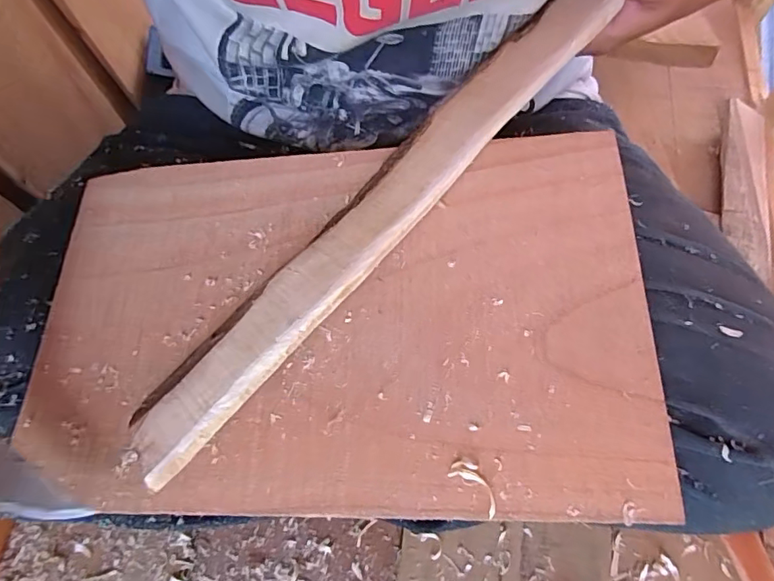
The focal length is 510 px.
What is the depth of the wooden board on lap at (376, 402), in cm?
27.2
